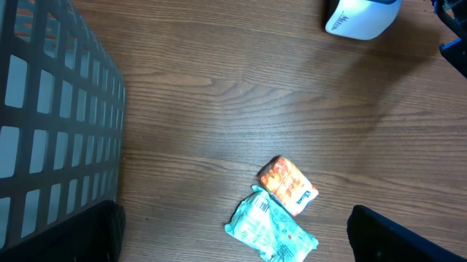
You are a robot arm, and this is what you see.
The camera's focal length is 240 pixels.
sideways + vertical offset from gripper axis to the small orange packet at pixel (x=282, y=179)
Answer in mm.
69 mm right; 137 mm down
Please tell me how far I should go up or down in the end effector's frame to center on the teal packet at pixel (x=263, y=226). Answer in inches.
7.8 in down
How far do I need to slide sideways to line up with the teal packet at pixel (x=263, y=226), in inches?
1.7 in right
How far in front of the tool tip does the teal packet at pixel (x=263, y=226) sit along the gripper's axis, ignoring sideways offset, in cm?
17.2 cm
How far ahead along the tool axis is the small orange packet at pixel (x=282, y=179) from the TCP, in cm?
20.3 cm
